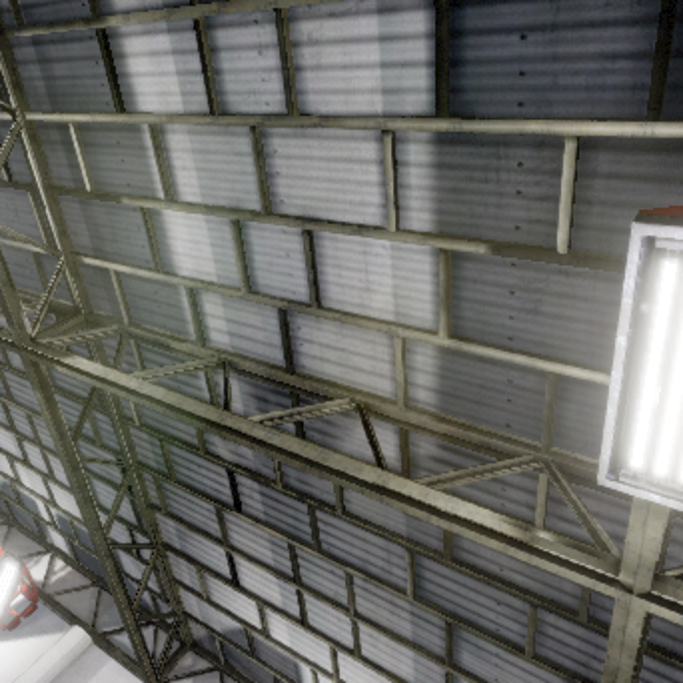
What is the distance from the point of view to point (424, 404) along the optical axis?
640 cm

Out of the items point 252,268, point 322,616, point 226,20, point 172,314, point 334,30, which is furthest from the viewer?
point 322,616

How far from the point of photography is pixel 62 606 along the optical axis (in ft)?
45.5

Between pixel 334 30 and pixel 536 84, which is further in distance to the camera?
pixel 334 30

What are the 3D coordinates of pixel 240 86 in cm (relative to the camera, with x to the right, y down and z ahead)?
(-94, -235, 581)

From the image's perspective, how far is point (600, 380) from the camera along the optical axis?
516 centimetres

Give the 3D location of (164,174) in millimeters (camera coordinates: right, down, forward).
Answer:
(-1949, -1827, 6850)

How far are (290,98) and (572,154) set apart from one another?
2403mm

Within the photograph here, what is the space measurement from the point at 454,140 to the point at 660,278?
2258mm

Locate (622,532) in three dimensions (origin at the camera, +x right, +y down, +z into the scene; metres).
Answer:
(2.44, 1.67, 5.83)

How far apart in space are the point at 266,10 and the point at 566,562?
4.93 metres

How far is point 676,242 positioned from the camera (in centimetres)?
300

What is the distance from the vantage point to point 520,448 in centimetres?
580

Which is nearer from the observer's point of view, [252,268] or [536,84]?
[536,84]

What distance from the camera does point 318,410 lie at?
21.8ft

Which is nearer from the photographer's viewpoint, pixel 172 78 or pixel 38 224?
pixel 172 78

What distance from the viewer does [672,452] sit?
357cm

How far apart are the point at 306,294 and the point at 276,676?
794 cm

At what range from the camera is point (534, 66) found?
4398 millimetres

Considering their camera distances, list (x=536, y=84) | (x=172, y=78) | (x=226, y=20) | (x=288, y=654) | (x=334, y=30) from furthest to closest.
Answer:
(x=288, y=654) → (x=172, y=78) → (x=226, y=20) → (x=334, y=30) → (x=536, y=84)

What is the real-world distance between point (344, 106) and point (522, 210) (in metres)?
1.70

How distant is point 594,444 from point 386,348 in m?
2.02

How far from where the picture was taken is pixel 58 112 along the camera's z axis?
7.36m
